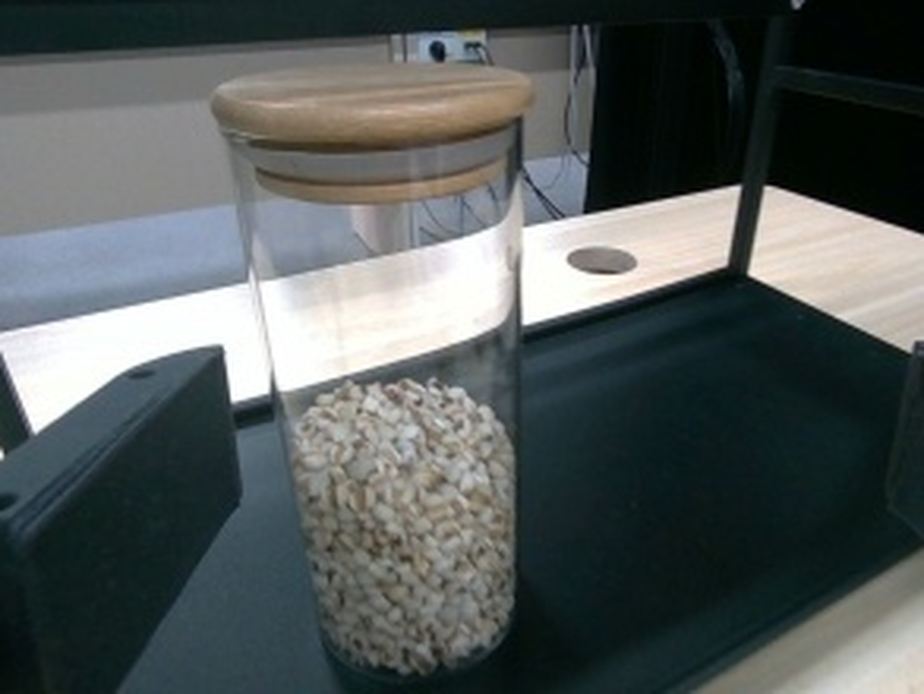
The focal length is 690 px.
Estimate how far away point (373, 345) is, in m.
0.15
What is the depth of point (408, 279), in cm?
14.4
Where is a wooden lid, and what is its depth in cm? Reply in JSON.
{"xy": [351, 108], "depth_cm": 12.7}
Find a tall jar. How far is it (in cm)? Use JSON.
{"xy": [376, 149], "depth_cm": 12.9}
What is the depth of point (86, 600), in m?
0.06
